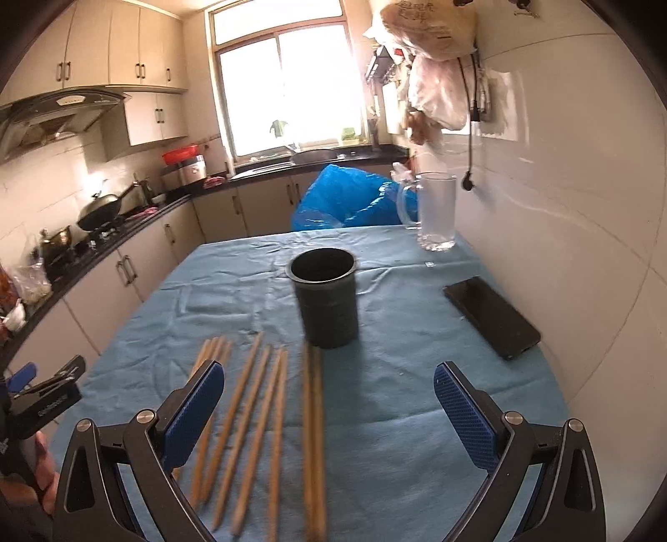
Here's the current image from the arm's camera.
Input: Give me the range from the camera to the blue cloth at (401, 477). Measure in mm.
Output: 169 mm
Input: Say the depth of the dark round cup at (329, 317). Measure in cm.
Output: 28.4 cm
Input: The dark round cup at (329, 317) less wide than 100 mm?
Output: yes
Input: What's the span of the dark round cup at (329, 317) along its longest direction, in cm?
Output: 12.4 cm
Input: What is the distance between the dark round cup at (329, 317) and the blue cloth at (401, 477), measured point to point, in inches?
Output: 7.2 in
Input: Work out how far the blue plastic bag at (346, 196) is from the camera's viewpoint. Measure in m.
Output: 0.847 m
